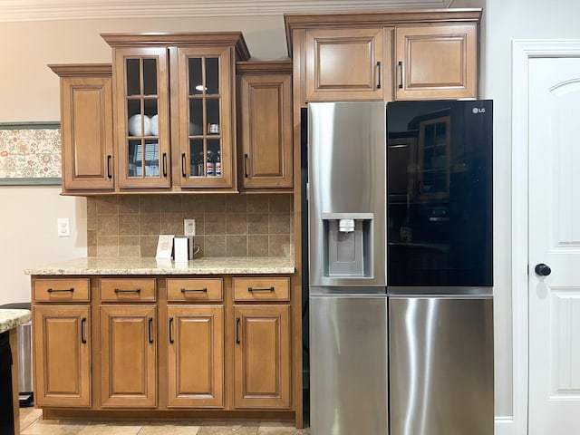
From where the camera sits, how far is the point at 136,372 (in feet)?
7.66

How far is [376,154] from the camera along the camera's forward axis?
2020 millimetres

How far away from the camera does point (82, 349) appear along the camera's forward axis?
2330 millimetres

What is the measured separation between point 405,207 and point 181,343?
1.48 metres

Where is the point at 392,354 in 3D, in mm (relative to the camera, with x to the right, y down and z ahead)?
(528, 705, 2037)

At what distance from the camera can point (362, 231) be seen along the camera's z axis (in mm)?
2072

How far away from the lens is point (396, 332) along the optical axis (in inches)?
80.2

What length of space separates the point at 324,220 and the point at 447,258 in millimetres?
646

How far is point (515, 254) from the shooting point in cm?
215

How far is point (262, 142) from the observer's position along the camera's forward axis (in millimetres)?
2568

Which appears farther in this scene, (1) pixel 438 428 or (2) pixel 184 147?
(2) pixel 184 147

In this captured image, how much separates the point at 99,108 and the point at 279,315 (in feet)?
5.83

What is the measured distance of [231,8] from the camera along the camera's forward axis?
2.91 meters

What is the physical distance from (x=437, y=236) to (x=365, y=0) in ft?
6.28

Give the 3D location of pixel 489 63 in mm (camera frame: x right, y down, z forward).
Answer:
(1074, -825, 2131)

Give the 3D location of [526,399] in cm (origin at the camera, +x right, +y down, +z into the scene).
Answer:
(129, 99, 217)

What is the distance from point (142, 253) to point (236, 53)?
5.13 feet

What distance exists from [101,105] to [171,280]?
126 centimetres

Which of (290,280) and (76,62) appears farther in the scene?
(76,62)

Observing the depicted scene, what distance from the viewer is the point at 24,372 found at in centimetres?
263
